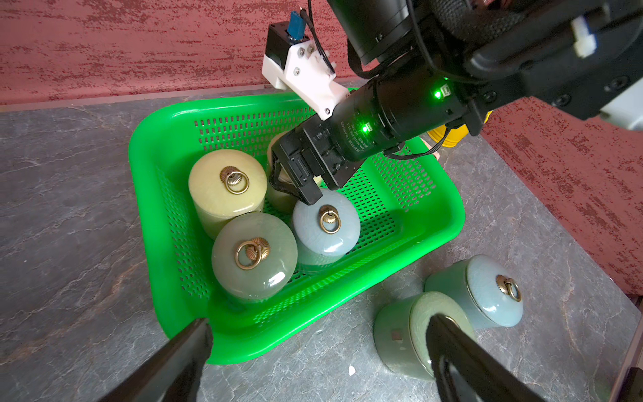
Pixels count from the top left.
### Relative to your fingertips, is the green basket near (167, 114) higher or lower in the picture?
In the picture, the green basket near (167, 114) appears higher than the fingertips.

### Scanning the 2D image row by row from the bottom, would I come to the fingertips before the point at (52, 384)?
No.

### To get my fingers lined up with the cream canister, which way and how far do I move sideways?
Just about 9.3 centimetres left.

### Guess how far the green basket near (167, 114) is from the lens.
Around 25.6 centimetres.

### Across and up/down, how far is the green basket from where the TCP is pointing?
I'd say 17.2 centimetres left and 5.3 centimetres up.

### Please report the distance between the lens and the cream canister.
Roughly 23.2 centimetres from the viewpoint.

